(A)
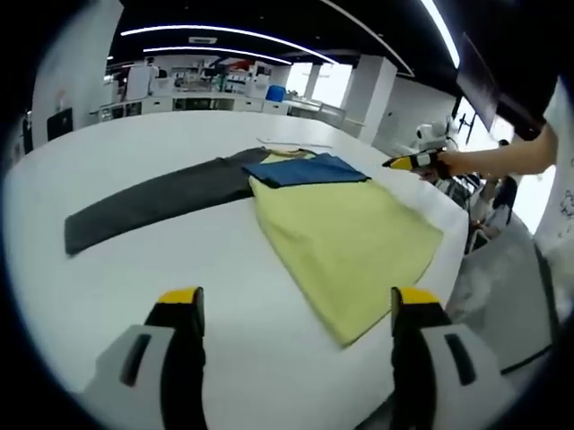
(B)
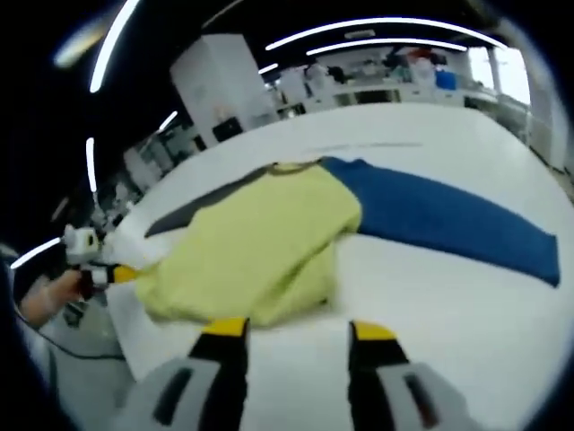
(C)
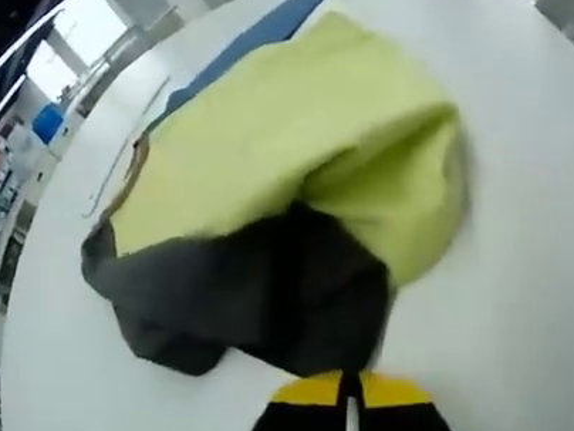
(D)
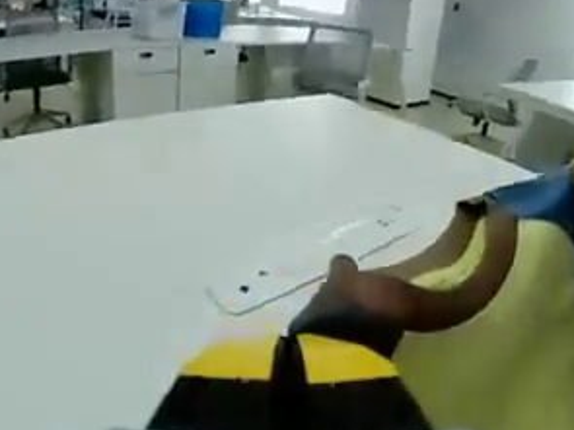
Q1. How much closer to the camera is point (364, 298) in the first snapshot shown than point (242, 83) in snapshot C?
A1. 0.4 feet.

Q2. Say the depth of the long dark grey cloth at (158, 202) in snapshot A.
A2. 0.7 feet.

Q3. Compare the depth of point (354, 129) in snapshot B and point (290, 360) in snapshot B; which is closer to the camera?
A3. Point (290, 360) in snapshot B.

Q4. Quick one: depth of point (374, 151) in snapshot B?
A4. 1.1 feet.

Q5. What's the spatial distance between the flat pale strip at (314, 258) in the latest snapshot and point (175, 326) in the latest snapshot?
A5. 0.6 feet.

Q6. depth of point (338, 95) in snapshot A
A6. 16.6 feet.

